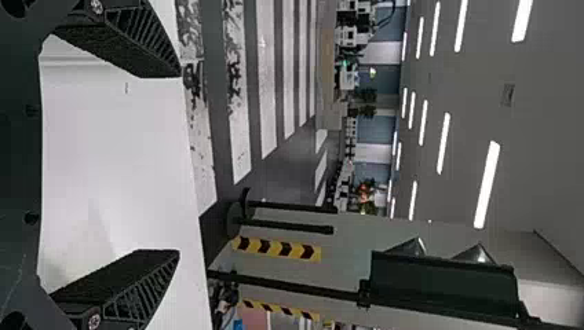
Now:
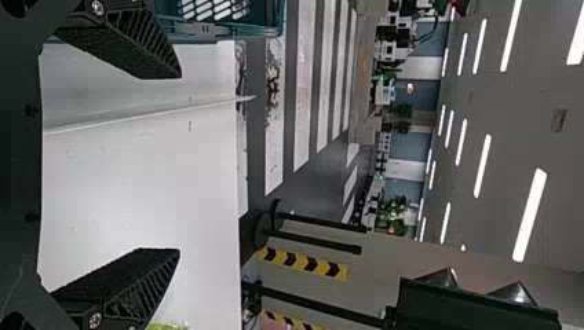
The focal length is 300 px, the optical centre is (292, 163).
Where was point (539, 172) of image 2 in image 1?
[493, 145]
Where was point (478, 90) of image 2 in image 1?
[436, 71]
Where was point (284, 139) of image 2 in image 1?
[250, 126]
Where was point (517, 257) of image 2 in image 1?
[478, 225]
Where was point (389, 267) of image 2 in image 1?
[361, 244]
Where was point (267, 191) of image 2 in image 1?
[236, 180]
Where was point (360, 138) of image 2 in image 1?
[327, 123]
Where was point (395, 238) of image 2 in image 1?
[366, 216]
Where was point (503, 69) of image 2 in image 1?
[457, 50]
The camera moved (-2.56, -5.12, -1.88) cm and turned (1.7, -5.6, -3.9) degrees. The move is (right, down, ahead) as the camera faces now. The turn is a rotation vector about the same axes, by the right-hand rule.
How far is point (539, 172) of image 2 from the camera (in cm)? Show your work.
Match in image 1: (493, 145)
Lens distortion: small
Corrected for the turn = (493, 145) rotated by (-1.7, 5.6, 3.9) degrees = (539, 169)
Disparity in y = 169 - 172 = -3 px, too small to triangulate
Estimated depth ≈ 345.1 cm
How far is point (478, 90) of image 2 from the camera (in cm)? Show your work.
Match in image 1: (436, 71)
Lens distortion: small
Corrected for the turn = (436, 71) rotated by (-1.7, 5.6, 3.9) degrees = (479, 87)
Disparity in y = 87 - 90 = -3 px, too small to triangulate
Estimated depth ≈ 679.8 cm
